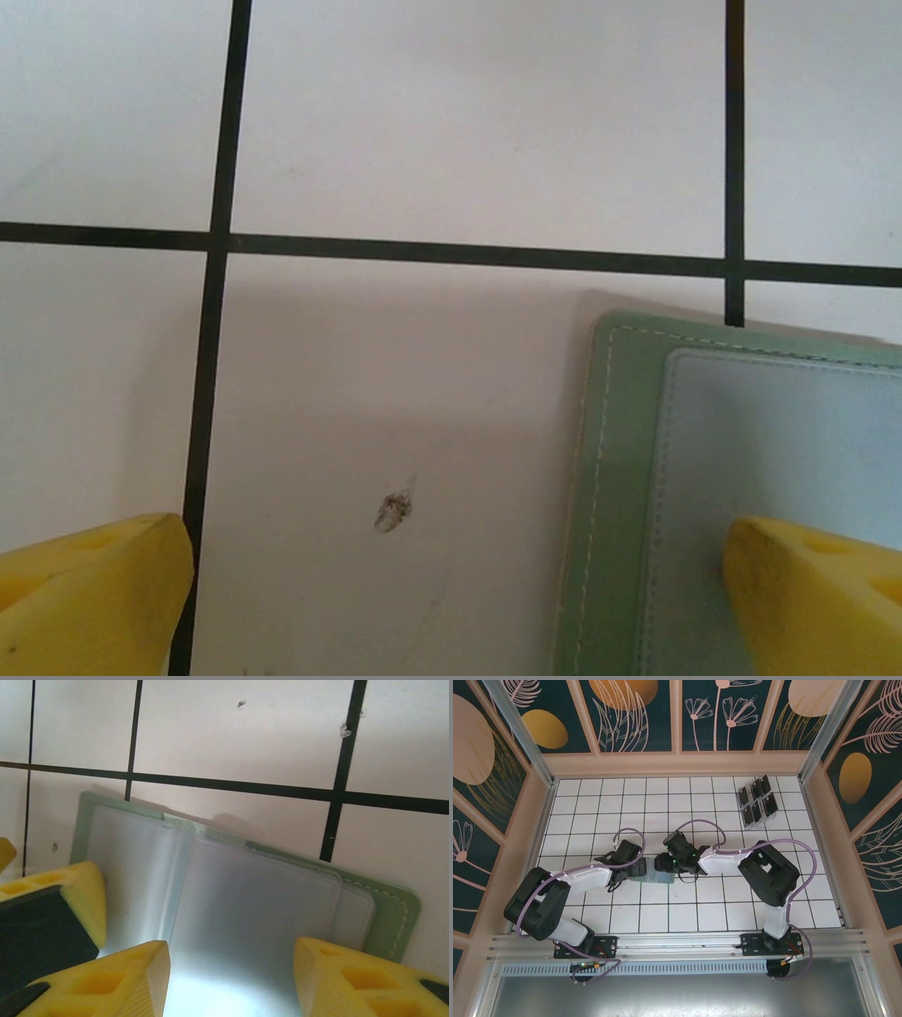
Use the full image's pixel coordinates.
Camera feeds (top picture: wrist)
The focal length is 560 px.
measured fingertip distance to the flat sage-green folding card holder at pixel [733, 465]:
0.05 m
